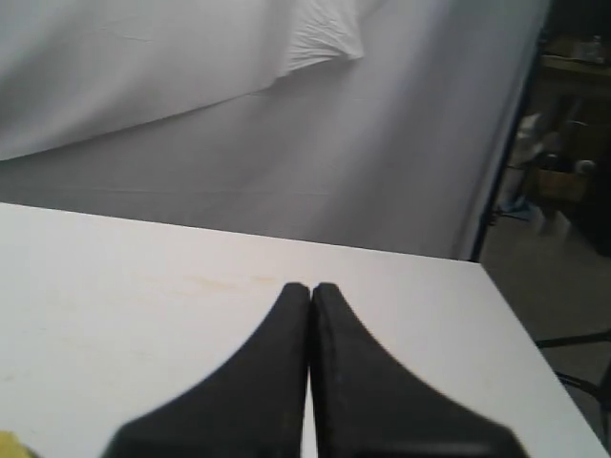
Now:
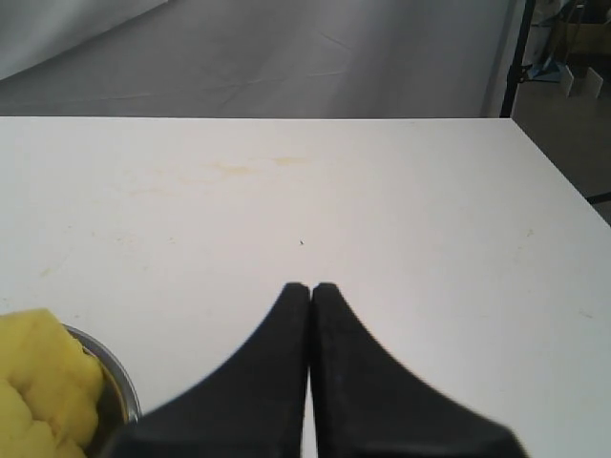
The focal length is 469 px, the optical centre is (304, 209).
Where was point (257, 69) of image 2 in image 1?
[250, 181]
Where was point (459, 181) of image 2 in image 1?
[427, 322]
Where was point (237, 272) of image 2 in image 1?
hidden
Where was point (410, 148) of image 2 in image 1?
[384, 282]
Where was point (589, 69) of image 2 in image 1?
[558, 212]
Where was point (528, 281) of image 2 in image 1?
hidden
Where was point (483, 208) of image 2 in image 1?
[447, 353]
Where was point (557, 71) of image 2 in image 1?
[528, 210]
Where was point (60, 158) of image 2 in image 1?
[52, 254]
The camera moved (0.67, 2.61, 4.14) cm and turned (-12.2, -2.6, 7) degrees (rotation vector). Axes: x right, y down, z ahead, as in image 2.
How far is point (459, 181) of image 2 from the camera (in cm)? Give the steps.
Same point in image 1: (427, 322)
Lens distortion: small
Without the rotation = (427, 322) rotated by (12.2, 2.6, -7) degrees = (453, 204)
Shift in y = 204 - 181 = 23 px
Pixels from centre = 204 - 209 = -5 px
Depth = (focal length × move down - pixels from centre × move ahead) / shift = (469 × 2.61 - (-5) × 4.14) / 23 = (1224.09 - (-20.7)) / 23 = 1244.79 / 23 = 54.1 cm
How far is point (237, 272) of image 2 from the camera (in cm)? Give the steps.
Same point in image 1: hidden, so can't triangulate
Depth by eye ≈ 41.0 cm
